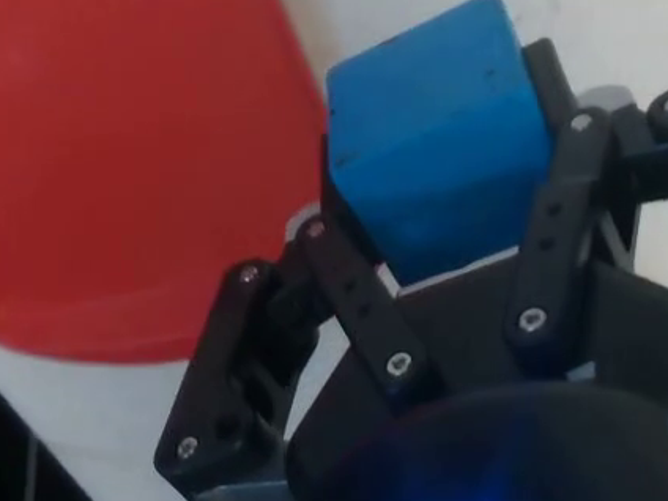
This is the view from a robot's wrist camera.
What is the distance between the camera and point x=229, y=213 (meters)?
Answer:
0.509
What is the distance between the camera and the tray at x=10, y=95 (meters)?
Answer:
0.470
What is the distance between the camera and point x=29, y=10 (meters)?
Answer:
0.436
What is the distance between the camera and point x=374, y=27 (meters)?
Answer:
0.429
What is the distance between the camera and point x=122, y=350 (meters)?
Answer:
0.554
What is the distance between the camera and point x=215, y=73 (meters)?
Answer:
0.450
